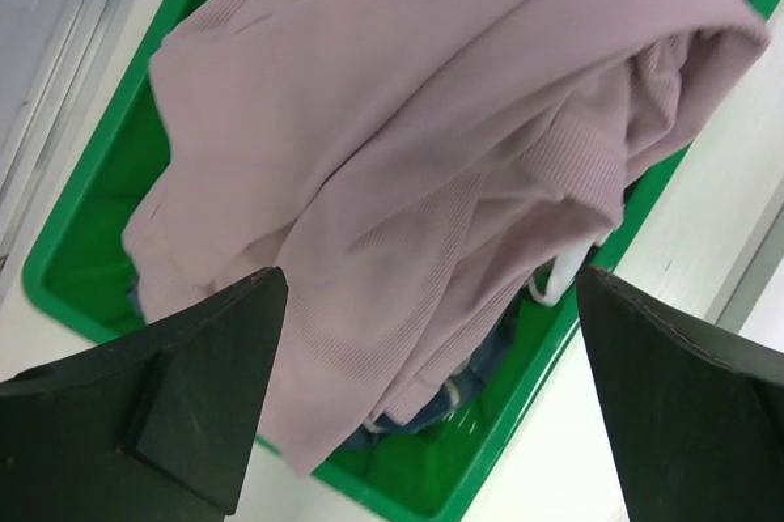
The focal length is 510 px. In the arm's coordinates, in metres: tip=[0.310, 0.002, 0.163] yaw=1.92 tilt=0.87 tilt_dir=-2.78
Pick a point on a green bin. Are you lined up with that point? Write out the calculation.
Green bin: at (420, 480)
Where the gripper would land if lowered straight down: (432, 264)
Offset right in the image ≈ -0.007 m
Offset up in the image ≈ -0.119 m
Image right, in the arm's axes = (cos(yaw), sin(yaw)) = (cos(1.92), sin(1.92)) = (-0.342, 0.940)
Image up, in the arm's axes = (-sin(yaw), cos(yaw)) = (-0.940, -0.342)
Move = offset right × image right + offset up × image up = -0.007 × (-0.342, 0.940) + (-0.119) × (-0.940, -0.342) = (0.114, 0.034) m
Target = tip + move = (0.310, 0.002) + (0.114, 0.034) = (0.424, 0.036) m
Distance to move = √(0.114² + 0.034²) = 0.119 m
Lined up (within 0.02 m)? 0.119 ≥ 0.02, so no
